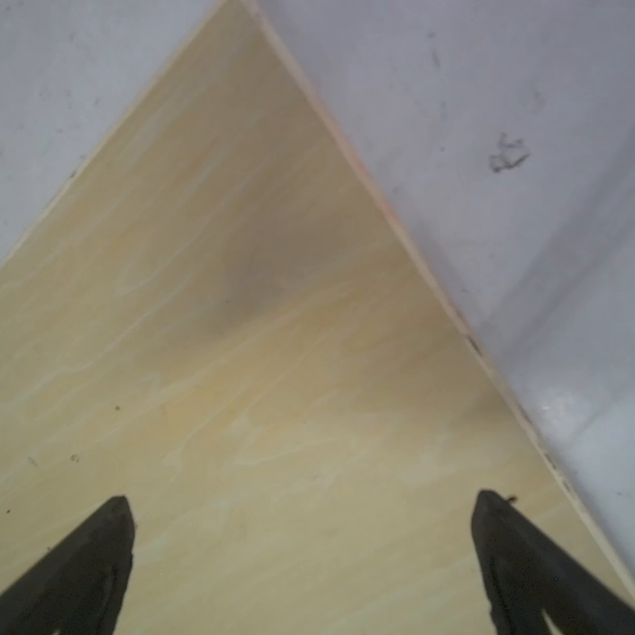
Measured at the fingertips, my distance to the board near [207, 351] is 0.073 meters.
